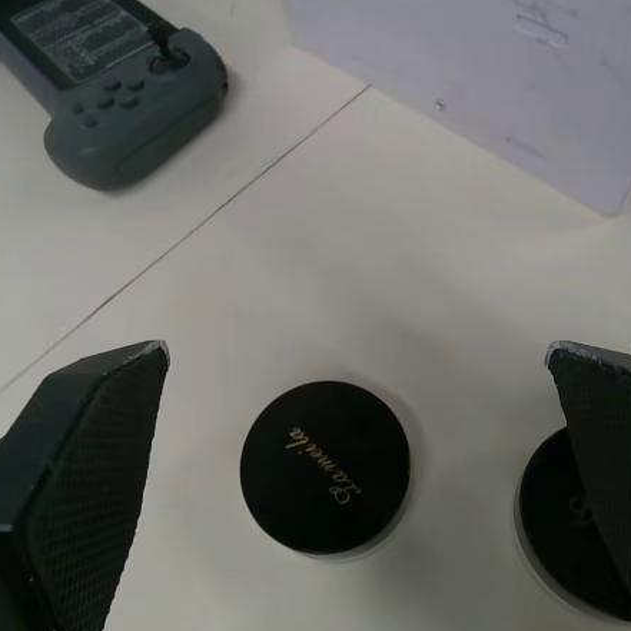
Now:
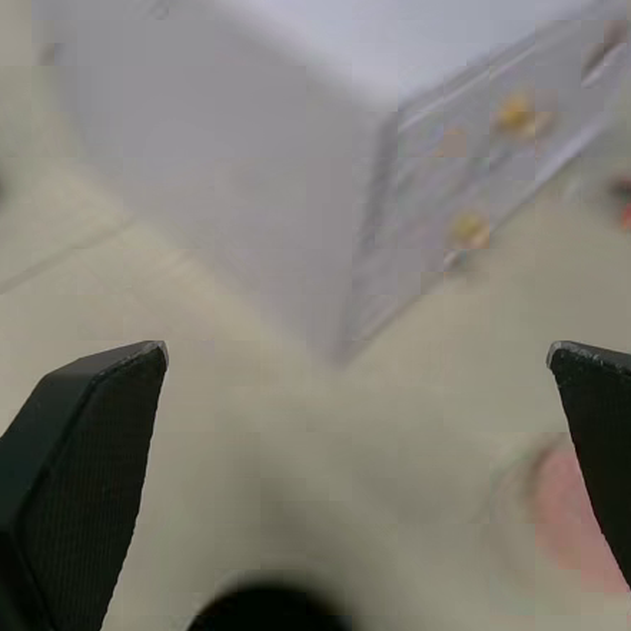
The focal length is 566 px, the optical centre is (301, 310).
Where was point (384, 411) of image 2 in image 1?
out of view
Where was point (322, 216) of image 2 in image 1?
[628, 12]
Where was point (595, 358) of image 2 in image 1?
on the gripper
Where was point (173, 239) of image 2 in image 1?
[410, 93]
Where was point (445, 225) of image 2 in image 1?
out of view
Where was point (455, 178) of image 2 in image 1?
out of view
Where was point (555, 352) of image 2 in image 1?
on the gripper
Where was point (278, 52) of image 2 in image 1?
out of view
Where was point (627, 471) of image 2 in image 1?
on the gripper
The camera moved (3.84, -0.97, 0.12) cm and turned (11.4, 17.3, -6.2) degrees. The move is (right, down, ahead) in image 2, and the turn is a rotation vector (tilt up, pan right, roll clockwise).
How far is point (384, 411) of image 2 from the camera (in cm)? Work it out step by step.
Match in image 1: out of view, so can't triangulate
Estimated depth ≈ 23.1 cm
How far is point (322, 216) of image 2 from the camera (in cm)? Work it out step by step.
Match in image 1: (628, 12)
Lens distortion: too large to triangulate
Estimated depth ≈ 18.5 cm
